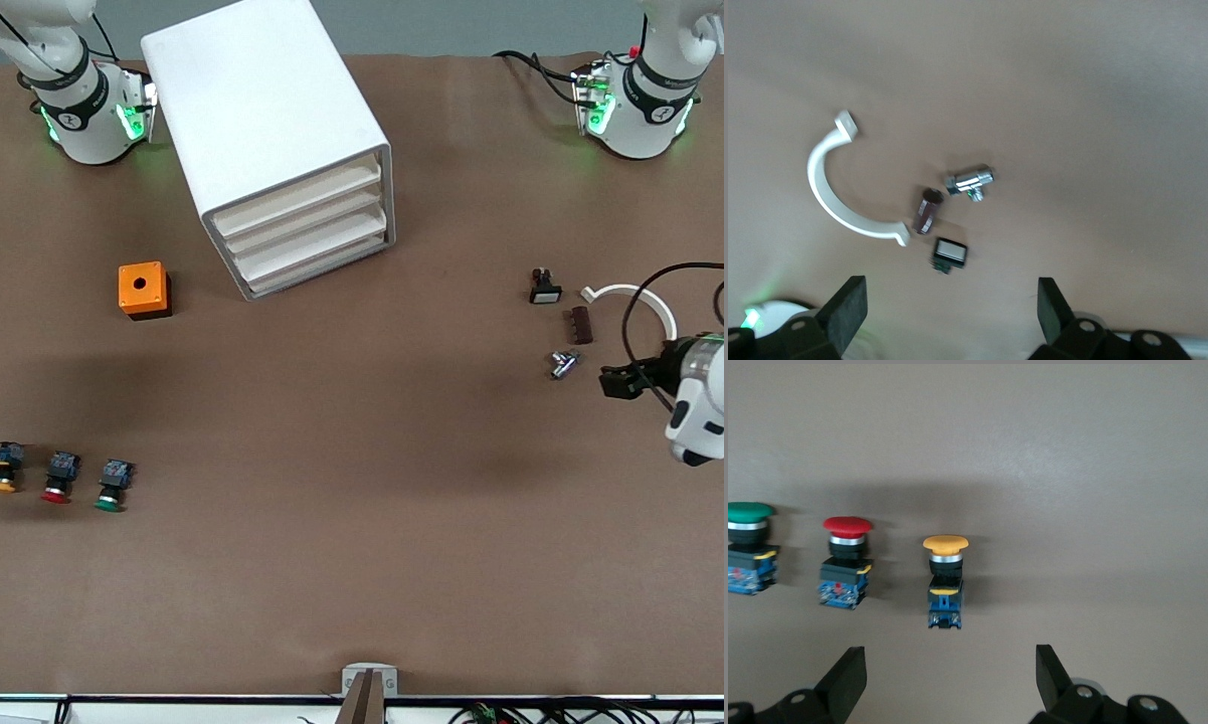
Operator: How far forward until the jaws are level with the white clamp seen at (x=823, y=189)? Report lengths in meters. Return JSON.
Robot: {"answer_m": 0.229}
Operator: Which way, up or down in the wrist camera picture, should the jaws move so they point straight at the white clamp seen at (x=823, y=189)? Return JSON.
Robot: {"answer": "up"}
